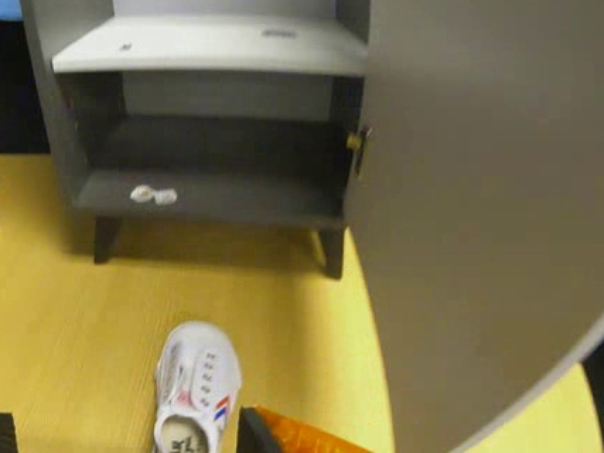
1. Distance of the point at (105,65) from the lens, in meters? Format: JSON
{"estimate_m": 0.432}
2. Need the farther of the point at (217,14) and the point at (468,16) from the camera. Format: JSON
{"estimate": "point at (217,14)"}
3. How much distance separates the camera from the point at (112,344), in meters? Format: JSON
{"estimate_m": 0.512}
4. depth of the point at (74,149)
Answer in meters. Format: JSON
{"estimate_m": 0.510}
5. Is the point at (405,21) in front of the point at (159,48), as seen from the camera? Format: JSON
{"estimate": true}
